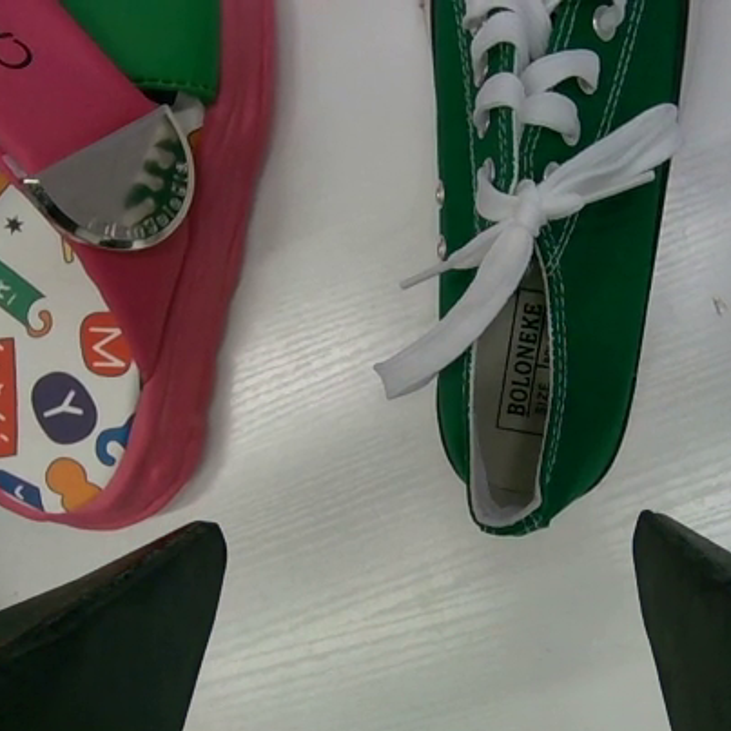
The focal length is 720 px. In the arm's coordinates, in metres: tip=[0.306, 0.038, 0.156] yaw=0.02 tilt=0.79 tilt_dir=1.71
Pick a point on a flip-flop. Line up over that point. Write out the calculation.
Flip-flop: pixel (69, 363)
Going straight down, the gripper lands at: (458, 489)
Offset right in the image: about -0.143 m
Offset up in the image: about 0.039 m
Image right, in the arm's axes = (cos(yaw), sin(yaw)) = (cos(0.02), sin(0.02)) = (1.000, 0.020)
Image up, in the arm's axes = (-sin(yaw), cos(yaw)) = (-0.020, 1.000)
Move = offset right * image right + offset up * image up = -0.143 * (1.000, 0.020) + 0.039 * (-0.020, 1.000) = (-0.144, 0.036) m
New position = tip + move = (0.306, 0.038) + (-0.144, 0.036) = (0.162, 0.074) m
Length of the move = sqrt((-0.144)^2 + 0.036^2) = 0.148 m
Lined up to begin with (within 0.02 m)? 0.148 >= 0.02, so no
